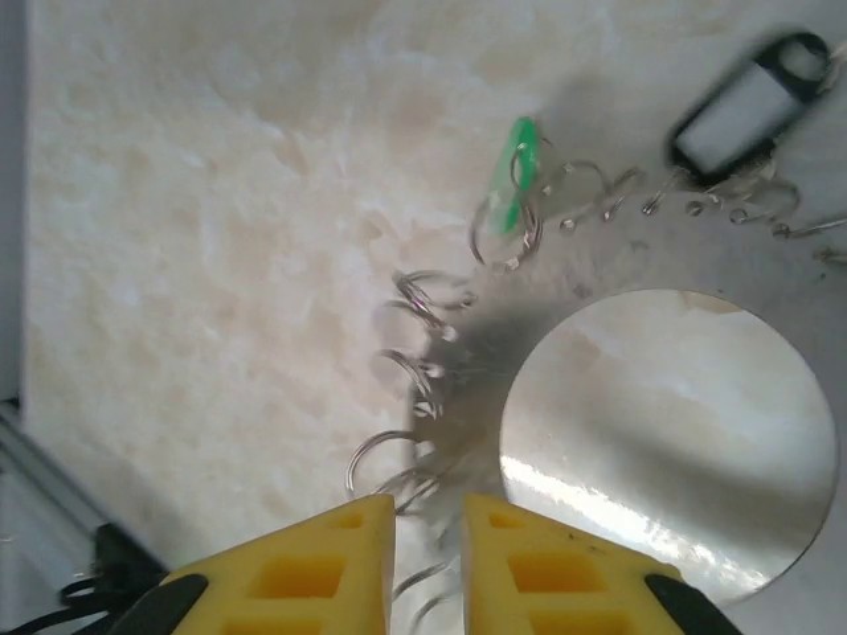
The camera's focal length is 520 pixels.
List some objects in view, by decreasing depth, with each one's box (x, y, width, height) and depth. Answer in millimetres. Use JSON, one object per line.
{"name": "metal key ring", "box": [344, 430, 76, 70], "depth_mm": 248}
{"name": "metal key ring", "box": [409, 591, 53, 44], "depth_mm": 238}
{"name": "metal key ring", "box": [373, 467, 65, 50], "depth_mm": 230}
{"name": "metal key ring", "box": [392, 270, 84, 44], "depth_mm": 230}
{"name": "metal key ring", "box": [392, 561, 58, 40], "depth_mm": 229}
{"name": "metal key ring", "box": [375, 349, 66, 56], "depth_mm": 227}
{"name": "metal key ring", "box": [382, 300, 75, 41], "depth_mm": 222}
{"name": "metal key ring", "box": [468, 197, 75, 74], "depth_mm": 197}
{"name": "green key tag", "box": [488, 116, 52, 118], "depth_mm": 196}
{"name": "metal key ring", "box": [540, 160, 74, 36], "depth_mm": 189}
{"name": "metal key ring", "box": [600, 167, 47, 54], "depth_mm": 175}
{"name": "metal key ring", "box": [641, 168, 45, 48], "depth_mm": 168}
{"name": "metal key ring", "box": [729, 179, 73, 46], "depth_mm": 159}
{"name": "metal key ring", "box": [705, 157, 72, 45], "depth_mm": 158}
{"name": "black key tag", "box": [667, 32, 167, 156], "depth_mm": 157}
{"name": "round metal plate", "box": [412, 193, 435, 442], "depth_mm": 153}
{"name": "metal key ring", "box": [813, 246, 34, 20], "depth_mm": 149}

